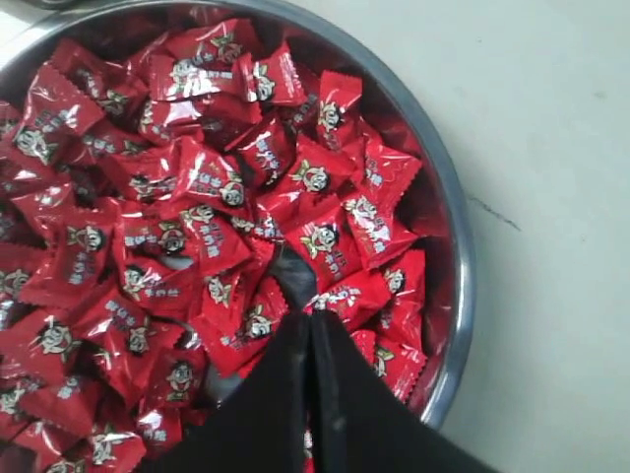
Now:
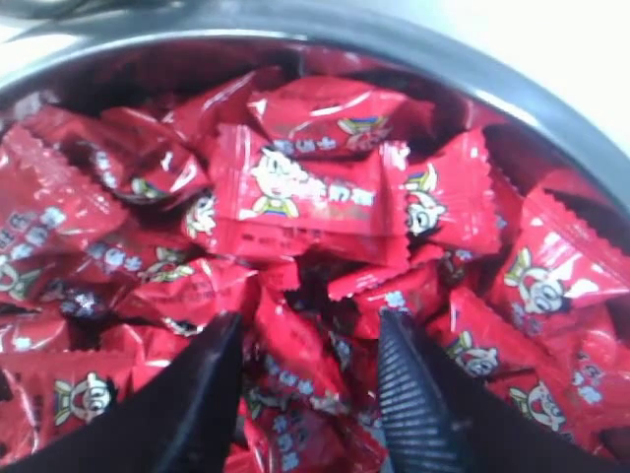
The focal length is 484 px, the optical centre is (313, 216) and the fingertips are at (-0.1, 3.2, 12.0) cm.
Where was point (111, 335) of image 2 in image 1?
[100, 201]
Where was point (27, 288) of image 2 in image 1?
[50, 155]
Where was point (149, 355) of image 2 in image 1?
[124, 212]
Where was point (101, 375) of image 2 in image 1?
[95, 227]
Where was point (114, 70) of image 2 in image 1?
[94, 35]
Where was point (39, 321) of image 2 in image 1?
[56, 187]
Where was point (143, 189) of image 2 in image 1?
[113, 96]
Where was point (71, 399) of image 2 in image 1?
[76, 235]
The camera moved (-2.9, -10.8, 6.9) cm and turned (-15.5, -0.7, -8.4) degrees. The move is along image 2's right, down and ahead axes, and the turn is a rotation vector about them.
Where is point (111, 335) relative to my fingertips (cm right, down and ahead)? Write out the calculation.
Match in image 1: (100, 201)
Lens distortion: small
Corrected for the turn = (100, 201) rotated by (15.5, 0.7, 8.4) degrees = (110, 33)
Disparity in y = 33 - 335 = -302 px
Pixels from centre = 33 - 216 = -183 px
Depth = (focal length · move down - pixels from centre · move ahead) / disparity = (484 · (-10.8) - (-183) · 6.9) / (-302) = (-5227.2 - (-1262.7)) / (-302) = -3964.5 / (-302) = 13.1 cm
Right of the camera = (x - centre x) · depth / focal length = (111 - 313) · 13.1 / 484 = -5.5 cm
Down from the camera = (y - centre y) · depth / focal length = (335 - 216) · 13.1 / 484 = 3.2 cm
Offset = (right, down, depth) - fingertips = (-5.5, 3.2, 13.1) - (-0.1, 3.2, 12.0) = (-5.4, 0.0, 1.1) cm
Between the fingers? no
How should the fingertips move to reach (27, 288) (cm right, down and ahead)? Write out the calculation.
Match in image 1: (50, 155)
Lens distortion: small
Corrected for the turn = (50, 155) rotated by (15.5, 0.7, 8.4) degrees = (58, -27)
Disparity in y = -27 - 288 = -315 px
Pixels from centre = -27 - 216 = -243 px
Depth = (focal length · move down - pixels from centre · move ahead) / disparity = (484 · (-10.8) - (-243) · 6.9) / (-315) = (-5227.2 - (-1676.7)) / (-315) = -3550.5 / (-315) = 11.3 cm
Right of the camera = (x - centre x) · depth / focal length = (27 - 313) · 11.3 / 484 = -6.7 cm
Down from the camera = (y - centre y) · depth / focal length = (288 - 216) · 11.3 / 484 = 1.7 cm
Offset = (right, down, depth) - fingertips = (-6.7, 1.7, 11.3) - (-0.1, 3.2, 12.0) = (-6.6, -1.5, -0.7) cm
Between the fingers? no
